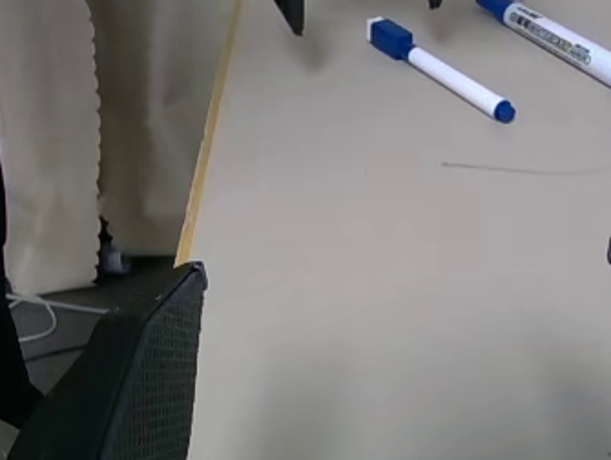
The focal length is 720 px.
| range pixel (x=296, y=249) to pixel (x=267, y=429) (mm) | 79 |
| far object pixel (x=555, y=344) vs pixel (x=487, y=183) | pixel (x=487, y=183) |
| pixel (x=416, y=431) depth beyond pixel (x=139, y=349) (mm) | 94 |
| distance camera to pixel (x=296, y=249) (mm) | 259 |
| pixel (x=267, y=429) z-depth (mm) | 197 |
